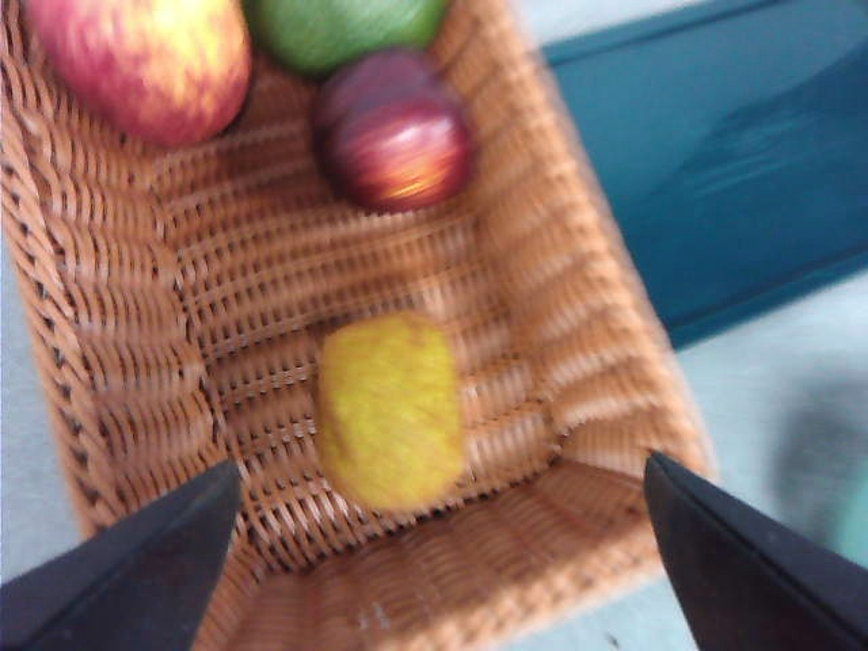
| end effector approach offset of the yellow-brown fruit near x=391, y=410 | 0.077 m. |
| tool-frame planar gripper move to the dark red fruit near x=393, y=143 | 0.020 m left, then 0.055 m up. |
| tool-frame up/down offset to the streaked apple near x=134, y=63 | 0.081 m up. |
| lateral and vertical fingertip move to the green fruit near x=341, y=26 | 0.041 m left, then 0.096 m up. |
| forward gap from fingertips along the gripper's pointing direction to the green fruit near x=341, y=26 | 0.160 m. |
| lateral gap from the jaws to the streaked apple near x=134, y=63 | 0.107 m left. |
